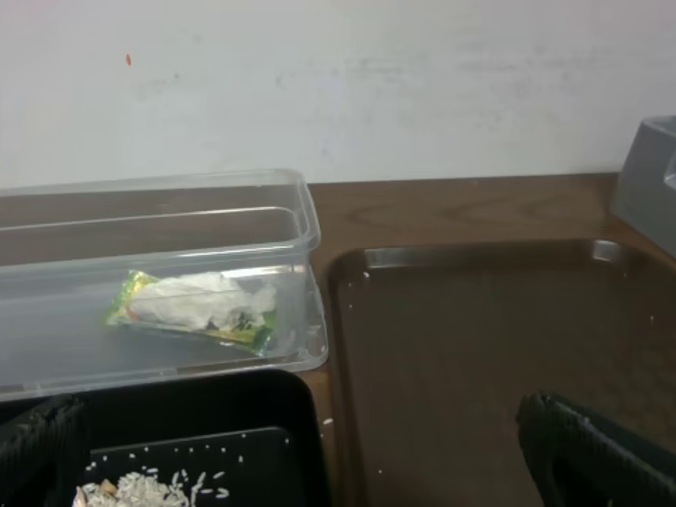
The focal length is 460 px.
Estimate how far the spot at pixel 175,202 lies from the spot at pixel 197,395 in the physical scene. Don't use digits.
Answer:
nineteen centimetres
Quick one: the spot at pixel 197,395 nearer the lens than the spot at pixel 7,475? Answer yes or no.
Answer:
no
How far into the scene is the spot at pixel 526,166, counting from the camera? Don't use digits.
Answer:
sixty-two centimetres
In terms of depth, which comes first from the camera: the spot at pixel 447,42 or the spot at pixel 175,202?
Answer:
the spot at pixel 175,202
How far from the camera would you say the spot at pixel 547,228 is? Don't use digits.
Answer:
fifty-one centimetres
I'd like to know the distance between the spot at pixel 179,59 and the spot at pixel 526,166. Don't use digits.
Answer:
forty-six centimetres
